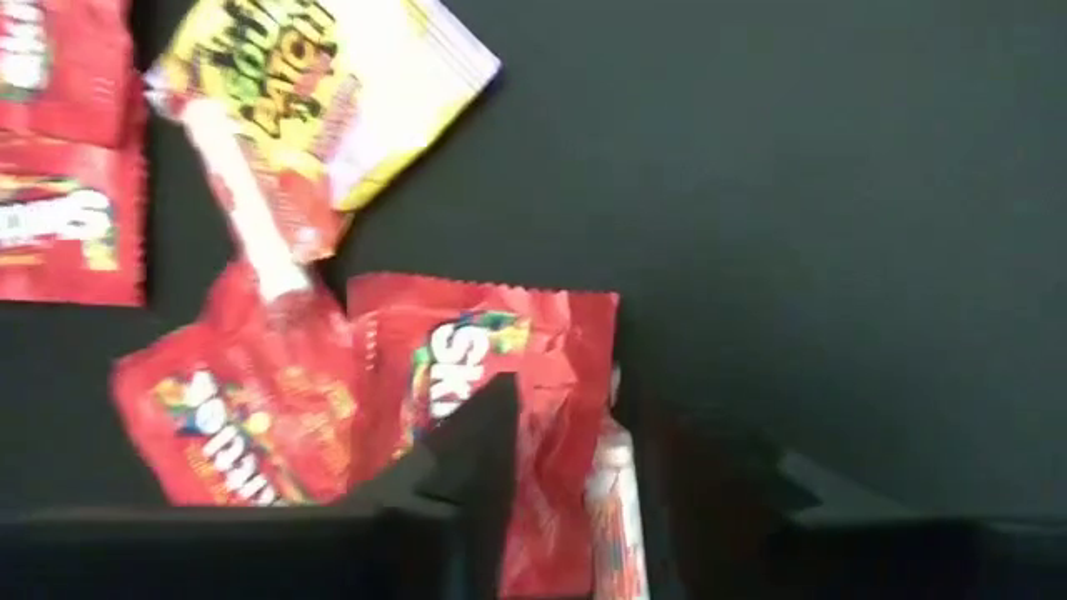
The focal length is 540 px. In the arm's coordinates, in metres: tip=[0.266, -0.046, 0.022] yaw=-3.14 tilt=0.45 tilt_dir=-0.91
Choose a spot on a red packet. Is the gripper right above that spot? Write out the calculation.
Red packet: at (552, 387)
Spot straight below the gripper: (598, 388)
Error right in the picture ≈ -0.010 m
Error up in the picture ≈ 0.000 m
Picture right, in the arm's axes = (cos(yaw), sin(yaw)) = (cos(-3.14), sin(-3.14)) = (-1.000, -0.002)
Picture up, in the arm's axes = (-sin(yaw), cos(yaw)) = (0.002, -1.000)
Move = error right × picture right + error up × picture up = -0.010 × (-1.000, -0.002) + 0.000 × (0.002, -1.000) = (0.010, 0.000) m
Target = tip + move = (0.266, -0.046) + (0.010, 0.000) = (0.276, -0.046) m
Distance to move = √(0.010² + 0.000²) = 0.010 m
Lined up (within 0.02 m)? 0.010 < 0.02, so yes
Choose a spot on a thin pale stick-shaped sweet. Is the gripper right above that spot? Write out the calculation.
Thin pale stick-shaped sweet: at (616, 499)
Spot straight below the gripper: (598, 388)
Error right in the picture ≈ 0.003 m
Error up in the picture ≈ -0.026 m
Picture right, in the arm's axes = (cos(yaw), sin(yaw)) = (cos(-3.14), sin(-3.14)) = (-1.000, -0.002)
Picture up, in the arm's axes = (-sin(yaw), cos(yaw)) = (0.002, -1.000)
Move = error right × picture right + error up × picture up = 0.003 × (-1.000, -0.002) + (-0.026) × (0.002, -1.000) = (-0.003, 0.026) m
Target = tip + move = (0.266, -0.046) + (-0.003, 0.026) = (0.263, -0.020) m
Distance to move = √((-0.003)² + 0.026²) = 0.026 m
Lined up (within 0.02 m)? 0.026 ≥ 0.02, so no
